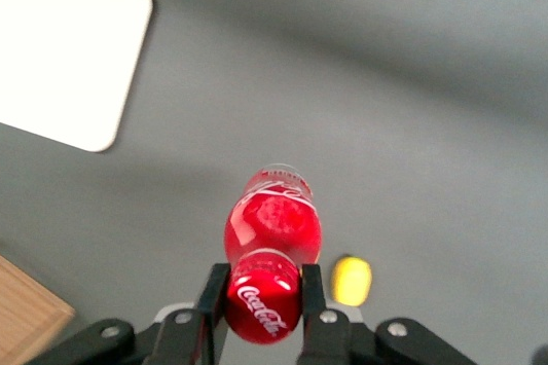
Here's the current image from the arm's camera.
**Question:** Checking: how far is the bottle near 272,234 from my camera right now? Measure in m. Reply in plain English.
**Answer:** In camera coordinates, the bottle near 272,234 has a depth of 0.172m.

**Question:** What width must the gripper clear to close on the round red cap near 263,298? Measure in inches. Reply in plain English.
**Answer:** From the image, the width of the round red cap near 263,298 is estimated at 0.9in.

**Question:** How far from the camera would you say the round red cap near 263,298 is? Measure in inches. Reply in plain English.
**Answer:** The round red cap near 263,298 has a depth from the camera of 5.0in.

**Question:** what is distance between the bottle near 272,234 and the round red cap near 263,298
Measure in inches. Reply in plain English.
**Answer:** The bottle near 272,234 and the round red cap near 263,298 sit about 1.8in from each other.

